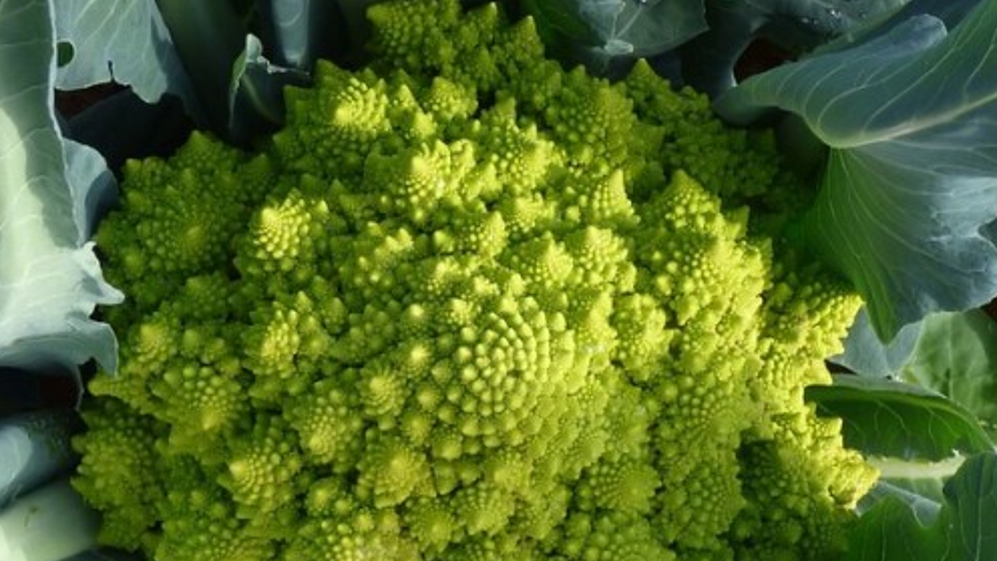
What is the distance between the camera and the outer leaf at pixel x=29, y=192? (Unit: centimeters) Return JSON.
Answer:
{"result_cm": 47.9}
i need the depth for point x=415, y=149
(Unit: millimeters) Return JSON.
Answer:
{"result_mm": 523}
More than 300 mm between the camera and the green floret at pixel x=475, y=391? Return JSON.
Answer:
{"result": true}
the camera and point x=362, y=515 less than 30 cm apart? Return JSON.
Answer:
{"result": false}
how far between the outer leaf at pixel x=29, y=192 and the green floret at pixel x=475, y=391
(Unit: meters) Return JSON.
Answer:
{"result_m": 0.103}
